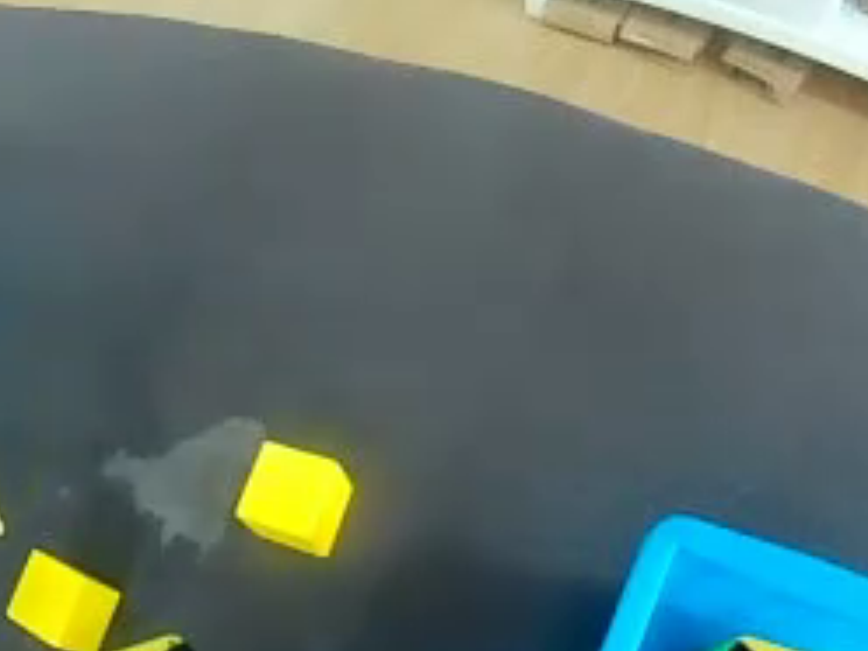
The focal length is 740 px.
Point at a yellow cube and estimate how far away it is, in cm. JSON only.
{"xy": [295, 502], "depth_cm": 25.2}
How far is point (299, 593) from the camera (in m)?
0.266
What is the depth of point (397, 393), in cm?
30.0
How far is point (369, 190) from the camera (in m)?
0.349
